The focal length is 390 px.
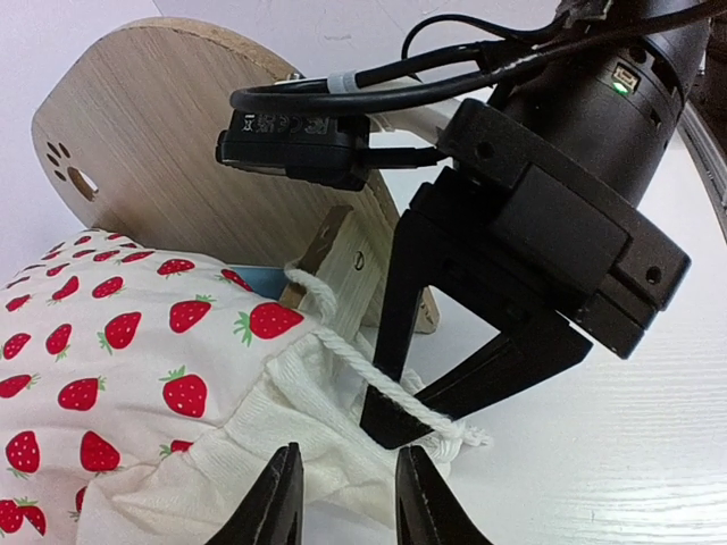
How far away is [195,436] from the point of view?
120 millimetres

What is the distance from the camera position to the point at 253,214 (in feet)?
0.755

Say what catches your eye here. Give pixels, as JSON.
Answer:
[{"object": "twisted white cord", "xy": [354, 357]}]

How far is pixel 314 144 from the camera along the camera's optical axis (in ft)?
0.394

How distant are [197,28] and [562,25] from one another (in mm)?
144

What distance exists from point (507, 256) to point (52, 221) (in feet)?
1.897

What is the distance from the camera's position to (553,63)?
0.094m

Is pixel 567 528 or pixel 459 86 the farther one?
pixel 567 528

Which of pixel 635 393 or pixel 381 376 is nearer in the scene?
pixel 381 376

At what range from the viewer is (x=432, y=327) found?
0.859ft

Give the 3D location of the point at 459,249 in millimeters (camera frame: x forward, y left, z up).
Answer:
(101, -28, 4)

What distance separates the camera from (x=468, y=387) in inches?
4.53

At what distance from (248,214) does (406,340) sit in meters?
0.152

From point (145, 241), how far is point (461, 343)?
29.7 cm

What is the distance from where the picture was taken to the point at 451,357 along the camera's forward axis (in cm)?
24.9

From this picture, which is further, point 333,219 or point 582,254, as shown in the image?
point 333,219

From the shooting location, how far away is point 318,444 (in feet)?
0.403

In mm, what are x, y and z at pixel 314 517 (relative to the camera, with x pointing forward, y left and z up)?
(208, 24, -159)
